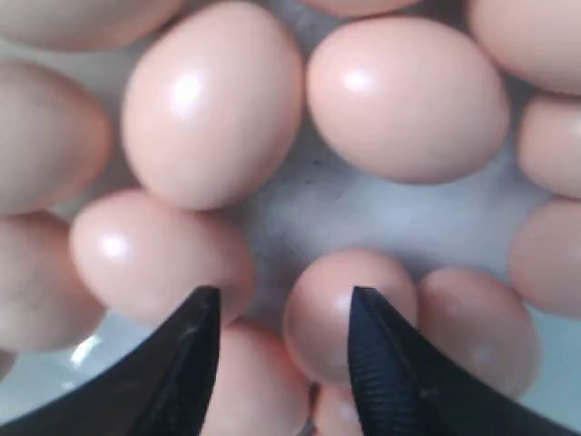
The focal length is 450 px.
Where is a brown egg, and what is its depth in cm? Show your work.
Pixel: (408, 99)
Endpoints: (309, 99), (506, 99)
Size in pixels = 506 - 309 = 197 px
True size ≈ 4.6 cm
Distance = focal length * true size / size in pixels = 450 * 4.6 / 197 = 10.5 cm
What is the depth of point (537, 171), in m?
0.123
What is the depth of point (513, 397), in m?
0.143
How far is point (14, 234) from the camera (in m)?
0.122
